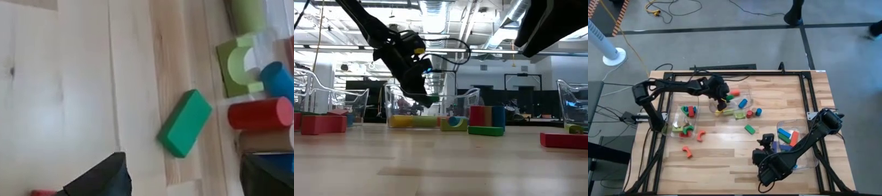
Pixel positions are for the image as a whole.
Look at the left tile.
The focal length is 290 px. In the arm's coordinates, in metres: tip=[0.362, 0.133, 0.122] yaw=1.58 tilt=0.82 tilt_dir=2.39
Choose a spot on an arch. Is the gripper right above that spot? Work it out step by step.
Arch: pixel (240, 64)
Where the gripper would land: (74, 168)
Offset right in the picture ≈ 0.176 m
Offset up in the picture ≈ 0.116 m
Picture right, in the arm's axes = (cos(yaw), sin(yaw)) = (cos(1.58), sin(1.58)) = (-0.009, 1.000)
Picture up, in the arm's axes = (-sin(yaw), cos(yaw)) = (-1.000, -0.009)
Move = offset right × picture right + offset up × picture up = 0.176 × (-0.009, 1.000) + 0.116 × (-1.000, -0.009) = (-0.118, 0.175) m
New position = tip + move = (0.362, 0.133) + (-0.118, 0.175) = (0.244, 0.308) m
Distance to move = √((-0.118)² + 0.175²) = 0.211 m
Lined up (within 0.02 m)? 0.211 ≥ 0.02, so no
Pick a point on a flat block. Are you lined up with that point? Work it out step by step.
Flat block: pixel (184, 121)
Where the gripper would land: (74, 168)
Offset right in the picture ≈ 0.093 m
Offset up in the picture ≈ 0.042 m
Picture right, in the arm's axes = (cos(yaw), sin(yaw)) = (cos(1.58), sin(1.58)) = (-0.009, 1.000)
Picture up, in the arm's axes = (-sin(yaw), cos(yaw)) = (-1.000, -0.009)
Move = offset right × picture right + offset up × picture up = 0.093 × (-0.009, 1.000) + 0.042 × (-1.000, -0.009) = (-0.043, 0.093) m
New position = tip + move = (0.362, 0.133) + (-0.043, 0.093) = (0.319, 0.226) m
Distance to move = √((-0.043)² + 0.093²) = 0.102 m
Lined up (within 0.02 m)? 0.102 ≥ 0.02, so no
